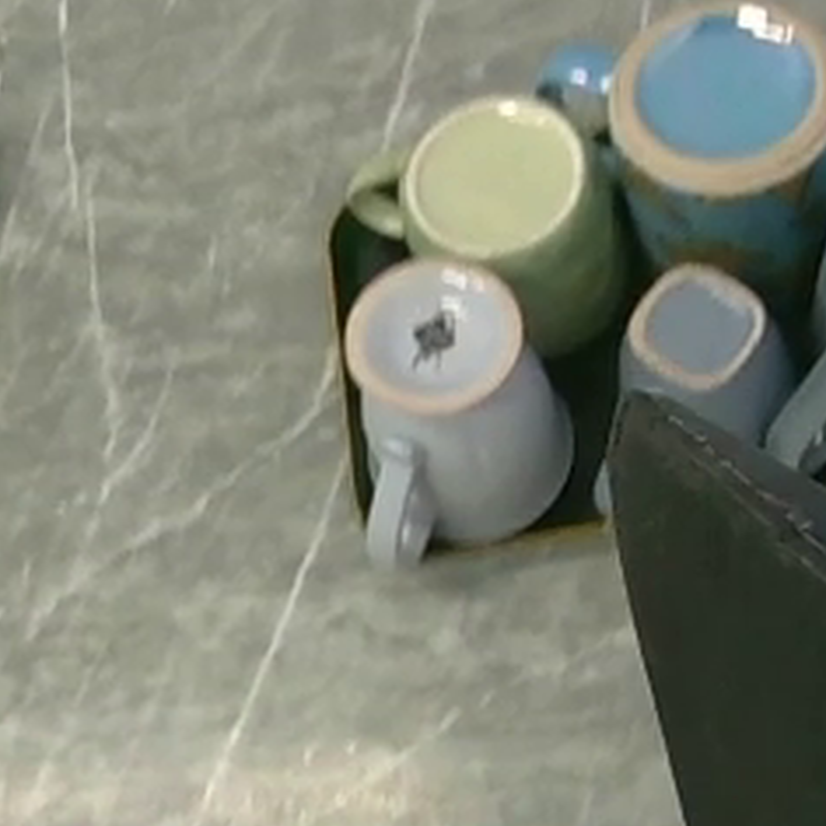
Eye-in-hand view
Relative to the base-up pale ceramic mug near <470, 439>, is the green mug near <502, 190> up or down in the image?
up
Is the base-up pale ceramic mug near <470, 439> skinnier than 1in? True or false?
false
